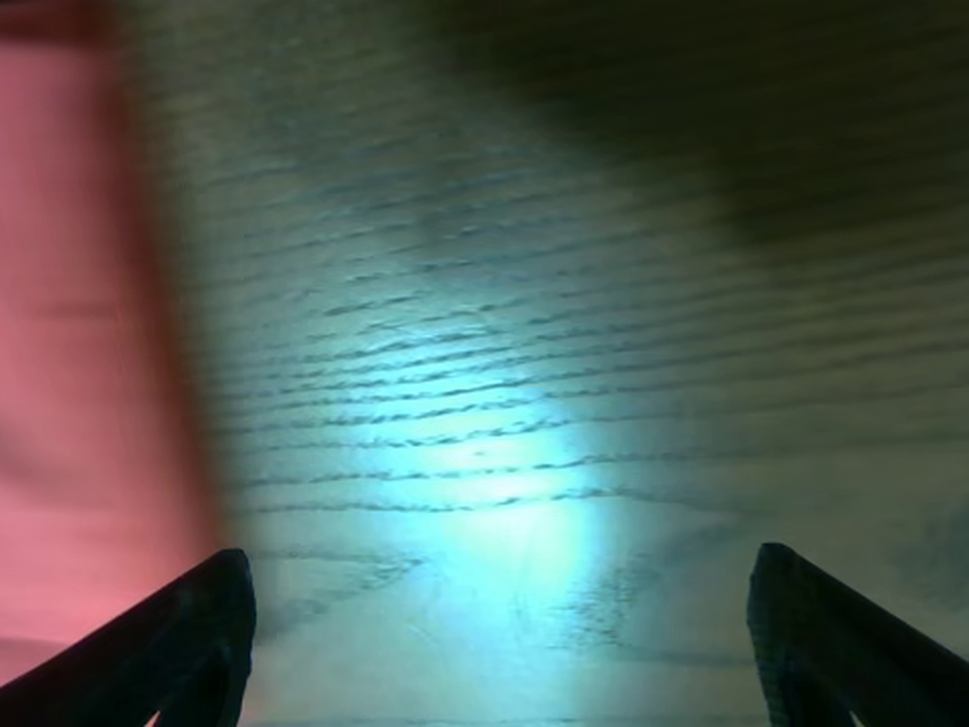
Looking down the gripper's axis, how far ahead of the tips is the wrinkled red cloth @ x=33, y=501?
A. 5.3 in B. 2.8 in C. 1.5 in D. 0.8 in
B
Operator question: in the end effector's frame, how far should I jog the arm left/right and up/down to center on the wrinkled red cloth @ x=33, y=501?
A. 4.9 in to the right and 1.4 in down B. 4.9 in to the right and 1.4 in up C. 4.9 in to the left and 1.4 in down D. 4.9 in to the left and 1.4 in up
C
